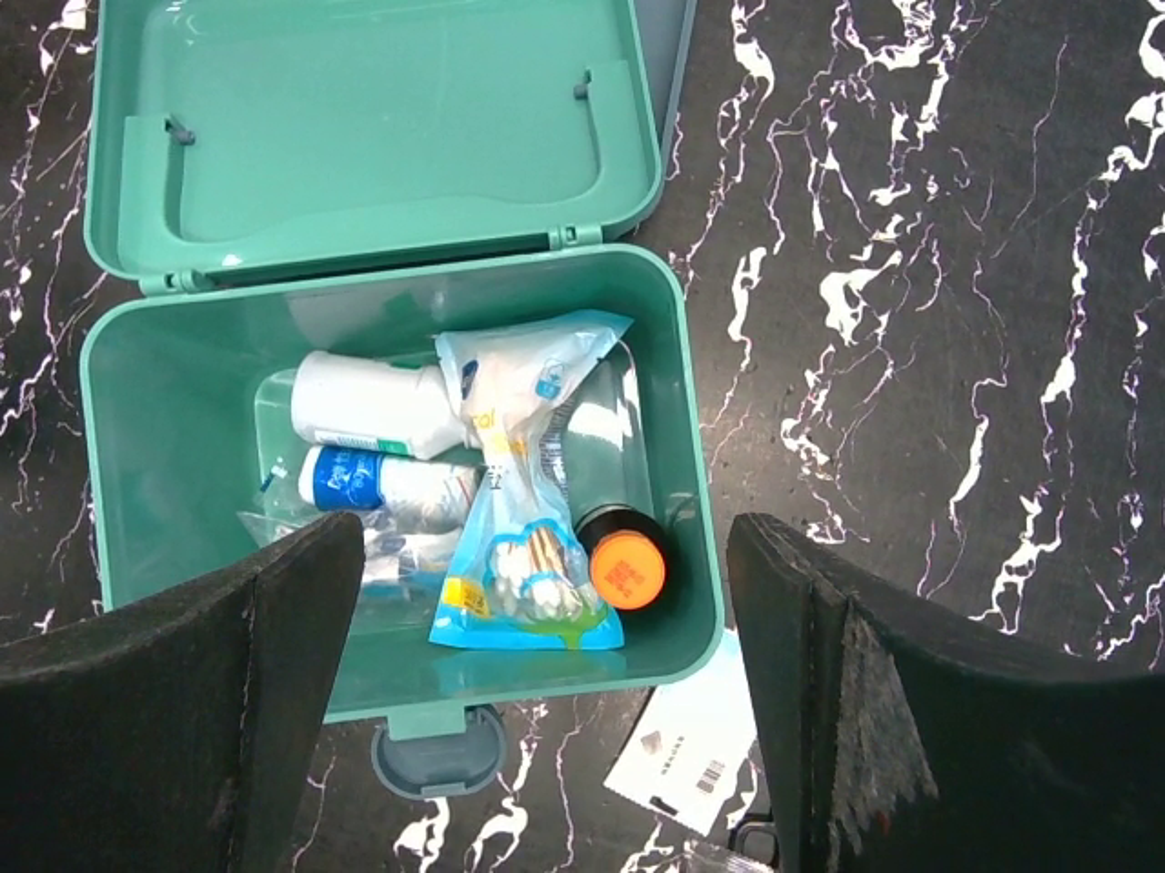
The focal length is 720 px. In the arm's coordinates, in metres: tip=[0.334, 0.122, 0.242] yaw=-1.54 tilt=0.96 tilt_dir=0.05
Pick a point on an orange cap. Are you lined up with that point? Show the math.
Orange cap: pixel (628, 568)
Where the gripper would land if lowered straight down: (566, 511)
Error right in the picture ≈ 0.025 m
Error up in the picture ≈ -0.021 m
Picture right, in the arm's axes = (cos(yaw), sin(yaw)) = (cos(-1.54), sin(-1.54)) = (0.031, -1.000)
Picture up, in the arm's axes = (-sin(yaw), cos(yaw)) = (1.000, 0.031)
Move = error right * picture right + error up * picture up = 0.025 * (0.031, -1.000) + (-0.021) * (1.000, 0.031) = (-0.020, -0.026) m
Target = tip + move = (0.334, 0.122) + (-0.020, -0.026) = (0.314, 0.096) m
Distance to move = sqrt((-0.020)^2 + (-0.026)^2) = 0.033 m
Lined up (within 0.02 m)? 0.033 >= 0.02, so no
